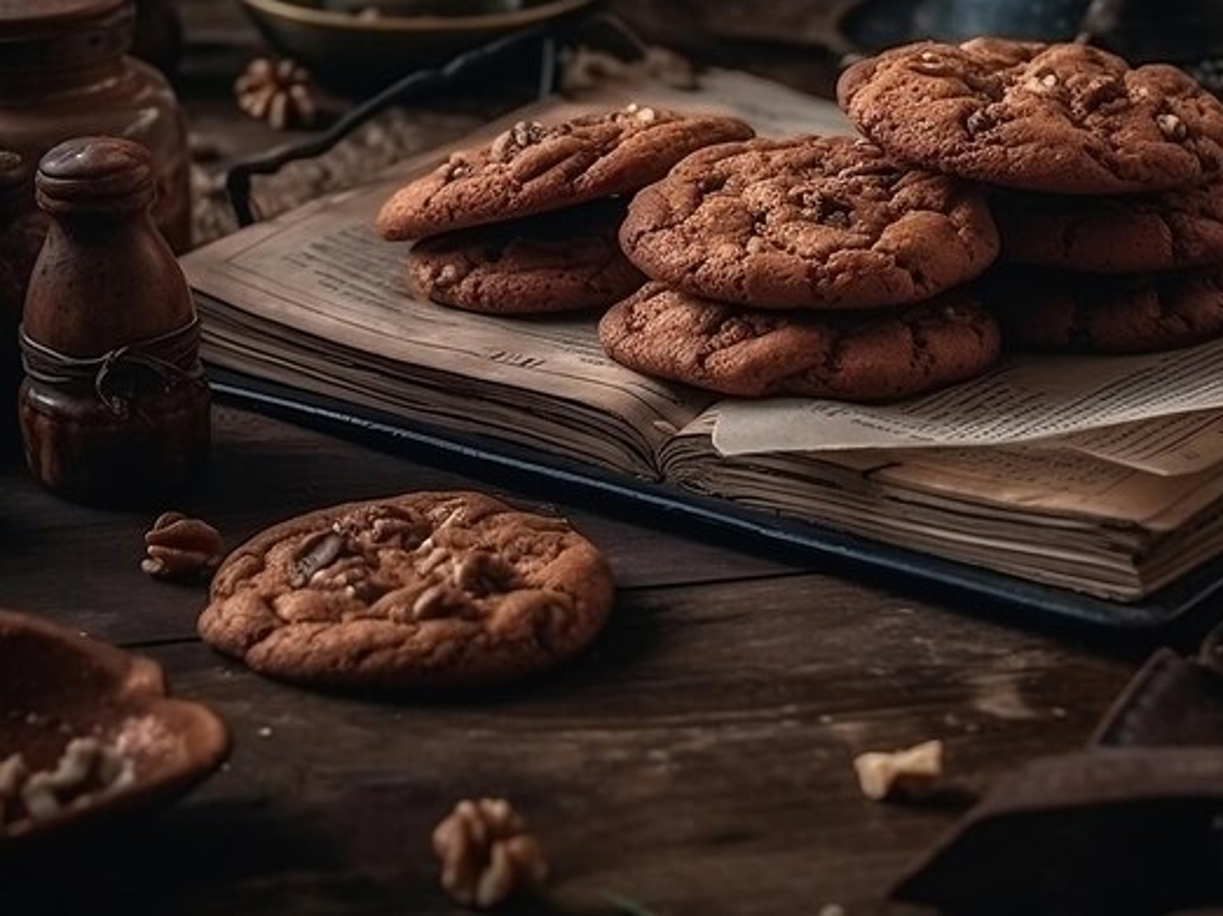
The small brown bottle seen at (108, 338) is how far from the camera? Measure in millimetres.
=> The camera is 968 millimetres from the small brown bottle seen at (108, 338).
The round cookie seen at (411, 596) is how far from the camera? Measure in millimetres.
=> The camera is 907 millimetres from the round cookie seen at (411, 596).
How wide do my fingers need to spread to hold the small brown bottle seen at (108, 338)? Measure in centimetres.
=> Best guess: 4.1 centimetres.
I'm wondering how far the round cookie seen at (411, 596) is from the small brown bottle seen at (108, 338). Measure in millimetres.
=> Somewhere around 111 millimetres.
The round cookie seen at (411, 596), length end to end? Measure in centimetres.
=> 8.9 centimetres, roughly.
